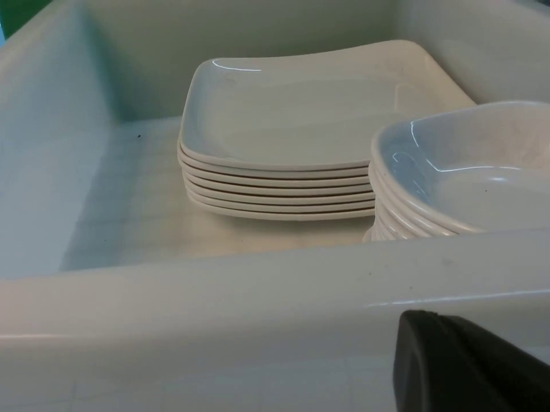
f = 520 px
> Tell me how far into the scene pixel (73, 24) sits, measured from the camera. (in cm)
~49.8 cm
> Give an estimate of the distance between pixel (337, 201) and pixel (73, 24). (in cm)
~32.3 cm
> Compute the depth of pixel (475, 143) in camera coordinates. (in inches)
~11.5 in
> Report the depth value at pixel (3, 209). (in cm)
~31.4 cm
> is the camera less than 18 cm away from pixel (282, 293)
yes
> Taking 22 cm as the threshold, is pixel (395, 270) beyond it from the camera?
no
